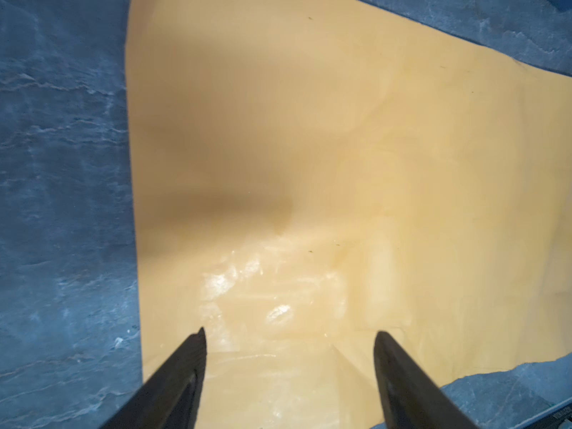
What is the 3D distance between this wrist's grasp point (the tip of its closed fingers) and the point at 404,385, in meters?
0.043

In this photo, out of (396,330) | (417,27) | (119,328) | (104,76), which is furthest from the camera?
(396,330)

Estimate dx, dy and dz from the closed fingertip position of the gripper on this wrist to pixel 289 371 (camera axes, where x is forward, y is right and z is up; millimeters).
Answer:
(81, 4, -56)

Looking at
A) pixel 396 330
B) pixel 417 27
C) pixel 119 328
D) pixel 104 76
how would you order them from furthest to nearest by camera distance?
pixel 396 330 → pixel 417 27 → pixel 119 328 → pixel 104 76

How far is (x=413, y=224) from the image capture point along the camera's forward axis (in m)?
0.191

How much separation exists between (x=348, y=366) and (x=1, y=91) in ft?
0.825

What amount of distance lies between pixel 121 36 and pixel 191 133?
0.157 ft

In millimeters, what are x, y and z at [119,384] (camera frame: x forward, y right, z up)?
(137, -94, -90)

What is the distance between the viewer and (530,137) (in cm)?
22.2

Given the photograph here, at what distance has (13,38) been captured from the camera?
9.7 centimetres

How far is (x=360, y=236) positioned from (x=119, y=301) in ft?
0.503

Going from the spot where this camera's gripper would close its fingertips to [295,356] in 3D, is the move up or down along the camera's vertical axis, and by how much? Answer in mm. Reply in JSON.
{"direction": "down", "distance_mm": 45}

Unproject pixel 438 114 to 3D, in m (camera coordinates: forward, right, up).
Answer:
(0.180, 0.114, 0.070)

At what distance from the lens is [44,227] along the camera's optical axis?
0.112m

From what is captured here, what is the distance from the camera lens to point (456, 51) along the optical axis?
0.175 m

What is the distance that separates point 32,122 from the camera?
104 millimetres

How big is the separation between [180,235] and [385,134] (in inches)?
5.70

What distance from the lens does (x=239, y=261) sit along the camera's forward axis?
14.8 centimetres

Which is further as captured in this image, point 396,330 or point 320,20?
point 396,330

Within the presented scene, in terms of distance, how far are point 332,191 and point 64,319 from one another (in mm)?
161

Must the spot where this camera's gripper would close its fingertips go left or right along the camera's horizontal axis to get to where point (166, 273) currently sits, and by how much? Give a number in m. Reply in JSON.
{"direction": "left", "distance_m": 0.065}

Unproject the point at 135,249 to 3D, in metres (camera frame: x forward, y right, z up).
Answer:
(0.127, -0.079, -0.017)

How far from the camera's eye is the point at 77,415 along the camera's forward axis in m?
0.132

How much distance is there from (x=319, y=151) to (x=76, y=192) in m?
0.129

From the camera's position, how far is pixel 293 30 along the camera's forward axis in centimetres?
13.3

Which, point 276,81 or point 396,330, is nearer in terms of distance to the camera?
point 276,81

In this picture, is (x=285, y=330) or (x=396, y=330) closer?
(x=285, y=330)
